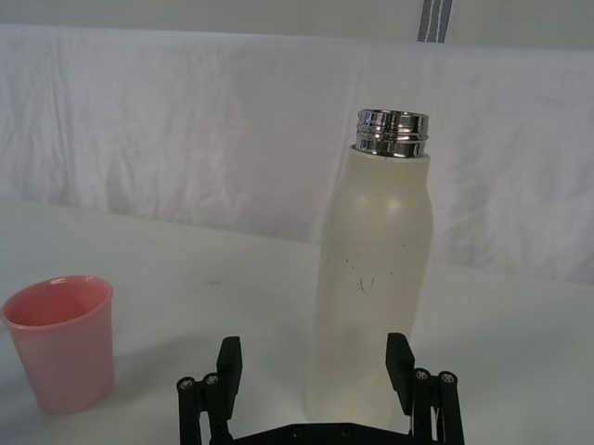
Prompt: Compared to the spot at (373, 309), how much farther from the lens is the spot at (212, 238)? Answer in a sentence.
Response: The extra depth of the spot at (212, 238) over the spot at (373, 309) is 365 millimetres.

Prompt: Can you tell me which is farther away, the spot at (332, 361) or the spot at (348, 42)? Answer in a sentence.
Response: Of the spot at (332, 361) and the spot at (348, 42), the one sitting further away is the spot at (348, 42).

Prompt: Depth estimate for the spot at (548, 329), please. Answer in a sentence.
Response: The depth at the spot at (548, 329) is 408 millimetres.

Prompt: I'd like the distance from the camera to the spot at (400, 192). Answer in a sentence.
Response: The distance between the lens and the spot at (400, 192) is 198 millimetres.

Prompt: Camera-to-spot at (213, 298) range? Answer in a sentence.
Response: Seen from the camera, the spot at (213, 298) lies at a depth of 425 millimetres.

Prompt: how far apart the spot at (212, 238) and the spot at (373, 309)
Answer in a sentence.
Response: A string stretched from the spot at (212, 238) to the spot at (373, 309) would measure 410 millimetres.

